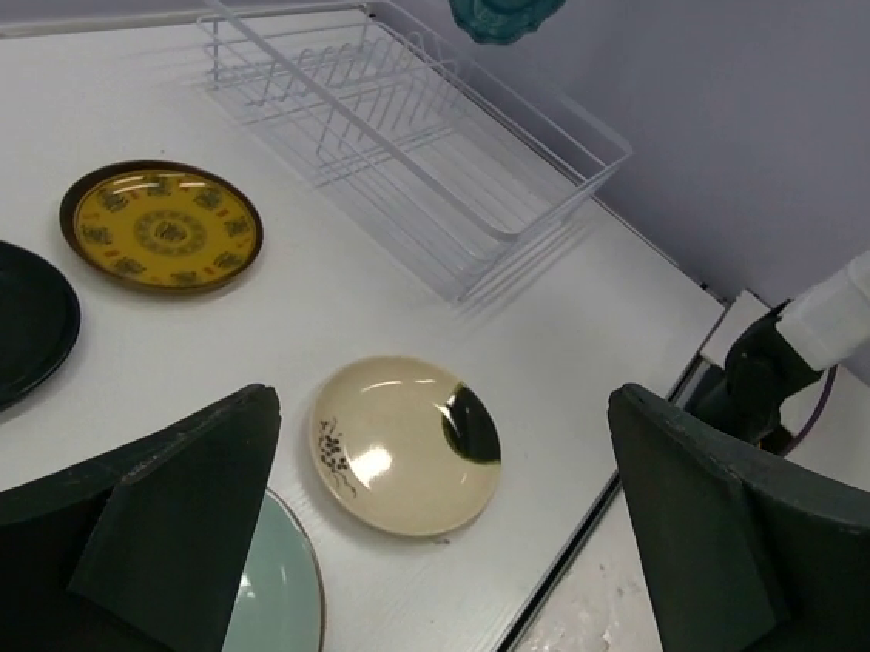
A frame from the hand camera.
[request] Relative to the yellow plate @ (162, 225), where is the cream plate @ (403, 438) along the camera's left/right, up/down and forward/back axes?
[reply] 20.6 cm to the right, 17.1 cm down, 3.4 cm back.
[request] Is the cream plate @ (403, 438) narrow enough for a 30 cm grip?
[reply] Yes.
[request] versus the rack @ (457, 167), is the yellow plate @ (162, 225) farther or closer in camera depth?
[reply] Closer.
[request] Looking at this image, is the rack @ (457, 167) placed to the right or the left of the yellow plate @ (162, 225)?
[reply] Right.
